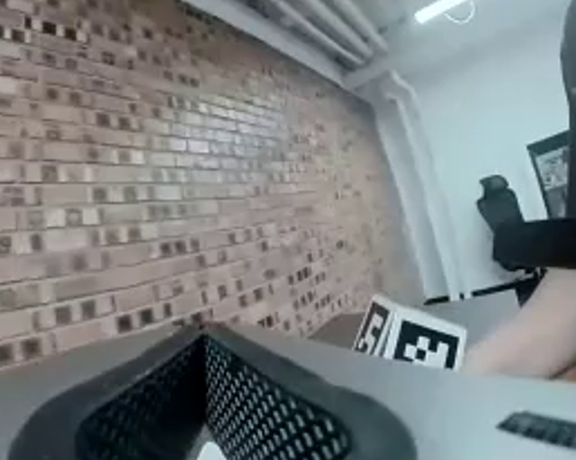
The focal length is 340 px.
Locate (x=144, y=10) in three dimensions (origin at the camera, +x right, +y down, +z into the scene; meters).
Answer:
(-0.567, -0.892, 1.097)

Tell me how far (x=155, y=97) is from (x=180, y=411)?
1.20 metres

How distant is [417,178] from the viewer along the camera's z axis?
3.67 meters

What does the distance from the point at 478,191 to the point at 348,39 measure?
190.9 cm

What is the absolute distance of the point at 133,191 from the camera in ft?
3.13

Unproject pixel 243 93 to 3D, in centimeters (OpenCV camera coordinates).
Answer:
(-20.9, -68.1, 158.7)

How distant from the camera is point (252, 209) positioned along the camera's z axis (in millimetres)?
1457

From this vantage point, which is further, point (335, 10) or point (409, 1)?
point (409, 1)

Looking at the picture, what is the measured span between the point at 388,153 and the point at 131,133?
10.768ft

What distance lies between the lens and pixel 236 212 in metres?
1.36

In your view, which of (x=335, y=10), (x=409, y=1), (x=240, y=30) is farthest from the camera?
(x=409, y=1)

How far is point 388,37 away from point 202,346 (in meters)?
3.56

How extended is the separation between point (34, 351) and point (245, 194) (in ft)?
3.25

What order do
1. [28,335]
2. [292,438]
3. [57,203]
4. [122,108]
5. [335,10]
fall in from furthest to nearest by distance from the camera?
[335,10]
[122,108]
[57,203]
[28,335]
[292,438]

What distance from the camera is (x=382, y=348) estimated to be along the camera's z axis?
0.26 meters

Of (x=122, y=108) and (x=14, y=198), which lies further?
(x=122, y=108)

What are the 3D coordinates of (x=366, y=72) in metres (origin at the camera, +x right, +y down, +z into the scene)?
(0.809, -1.462, 3.055)

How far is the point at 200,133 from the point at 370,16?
246.7 cm

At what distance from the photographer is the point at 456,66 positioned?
10.034 feet

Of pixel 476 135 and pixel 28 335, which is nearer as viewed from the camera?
pixel 28 335

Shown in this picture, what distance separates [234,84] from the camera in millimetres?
1538

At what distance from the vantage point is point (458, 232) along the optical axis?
10.896 feet

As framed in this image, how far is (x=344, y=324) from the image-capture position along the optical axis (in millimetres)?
1569
